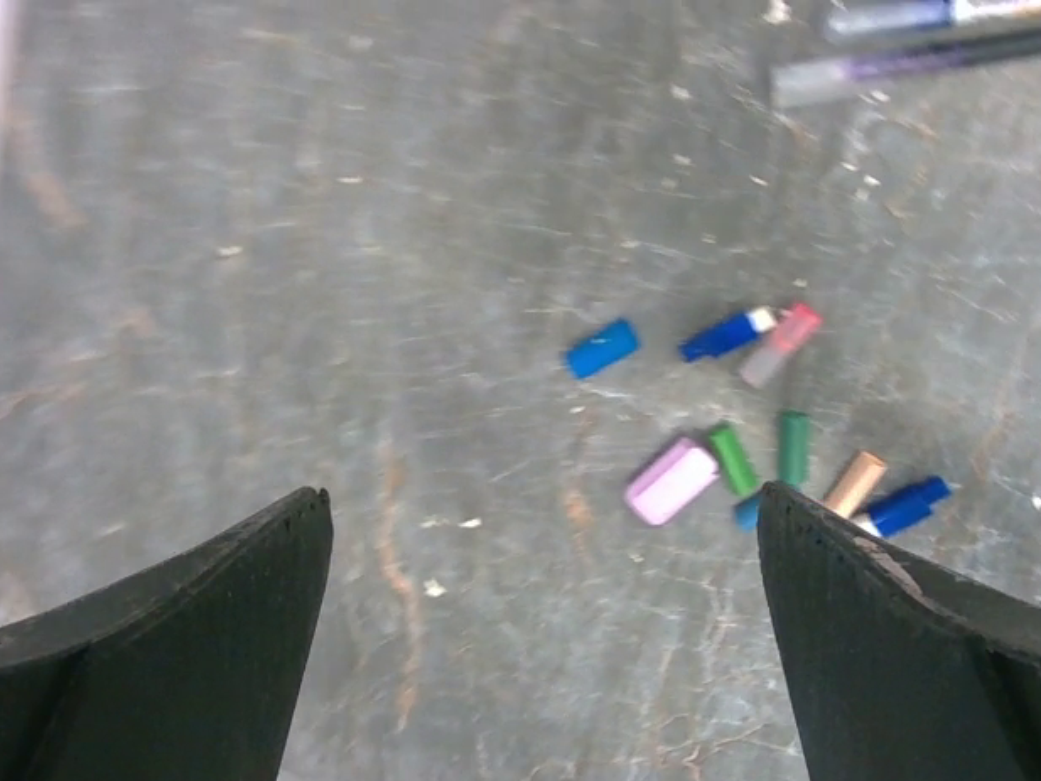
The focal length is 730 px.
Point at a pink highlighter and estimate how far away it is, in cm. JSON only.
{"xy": [680, 473], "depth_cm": 32.4}
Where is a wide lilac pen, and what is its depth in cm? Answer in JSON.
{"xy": [810, 83], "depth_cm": 27.8}
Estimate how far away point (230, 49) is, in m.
0.342
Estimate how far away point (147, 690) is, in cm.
8.0
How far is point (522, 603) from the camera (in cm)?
38.2
